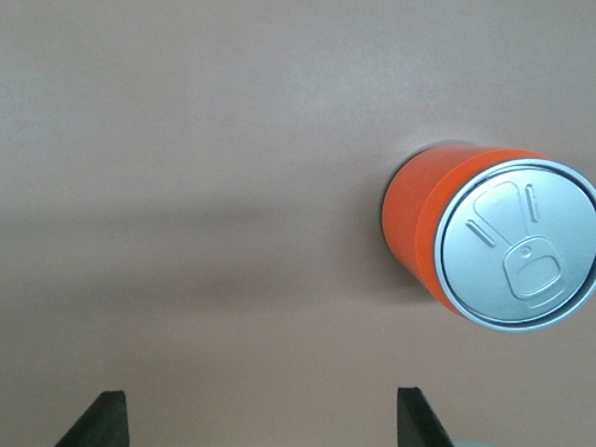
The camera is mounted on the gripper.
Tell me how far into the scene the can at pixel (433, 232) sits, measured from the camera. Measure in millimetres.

424 millimetres.

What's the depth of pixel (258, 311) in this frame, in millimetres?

640 millimetres.

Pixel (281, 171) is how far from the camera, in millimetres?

604 millimetres.

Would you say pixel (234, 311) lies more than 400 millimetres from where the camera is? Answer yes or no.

Yes.

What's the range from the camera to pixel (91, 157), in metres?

0.597 metres.

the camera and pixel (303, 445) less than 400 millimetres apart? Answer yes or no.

No.

